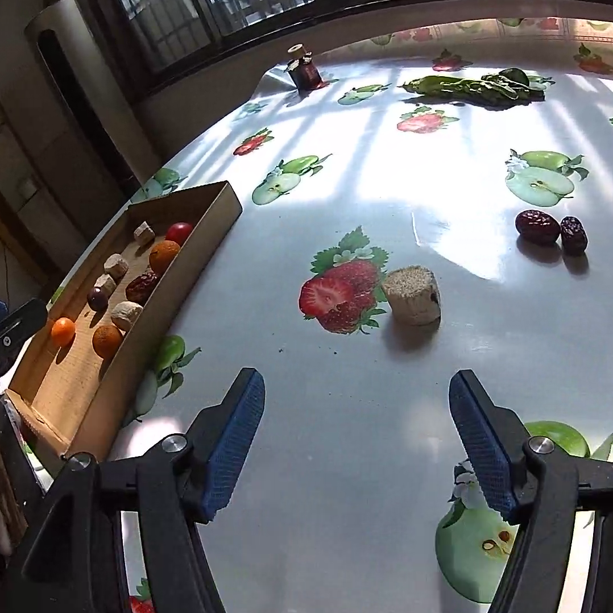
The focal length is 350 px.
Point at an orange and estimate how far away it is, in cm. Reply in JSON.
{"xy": [166, 250], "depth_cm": 29.3}
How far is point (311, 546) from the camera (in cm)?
13.2
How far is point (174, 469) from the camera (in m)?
0.064
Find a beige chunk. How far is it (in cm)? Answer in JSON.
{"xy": [412, 293], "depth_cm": 18.8}
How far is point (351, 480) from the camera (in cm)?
15.1
